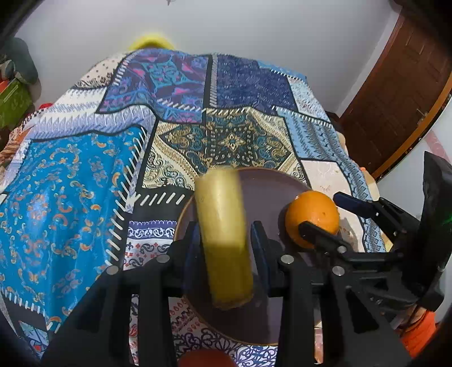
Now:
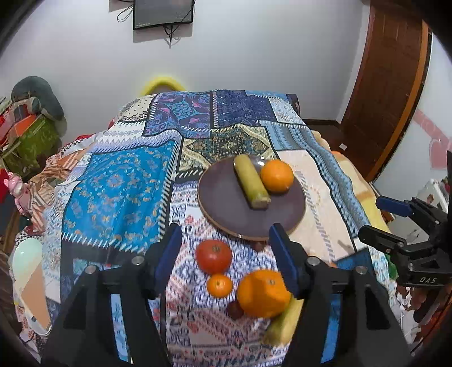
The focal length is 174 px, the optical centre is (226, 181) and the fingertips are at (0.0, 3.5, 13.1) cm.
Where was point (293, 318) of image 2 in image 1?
out of view
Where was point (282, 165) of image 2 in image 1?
[328, 207]
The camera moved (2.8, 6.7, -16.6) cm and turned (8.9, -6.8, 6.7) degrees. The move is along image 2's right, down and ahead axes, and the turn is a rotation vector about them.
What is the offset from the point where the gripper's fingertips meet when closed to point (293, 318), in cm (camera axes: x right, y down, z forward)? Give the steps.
Same point in image 1: out of view, so can't triangulate
Depth ≈ 14.8 cm
Right of the camera ≈ 7.9 cm
Down from the camera ≈ 16.3 cm
Offset = (right, down, depth) − fingertips = (7.9, 16.3, 14.8) − (0.0, 3.5, 13.1) = (7.9, 12.8, 1.7) cm
Between the fingers? no
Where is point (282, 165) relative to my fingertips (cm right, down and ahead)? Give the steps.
Same point in image 1: (328, 207)
Lens distortion: too large to triangulate
Depth ≈ 30.4 cm
Right of the camera ≈ 10.2 cm
Down from the camera ≈ -2.9 cm
Offset = (right, down, depth) − fingertips = (10.2, -2.9, 30.4) − (0.0, 3.5, 13.1) = (10.2, -6.4, 17.3) cm
Between the fingers? no
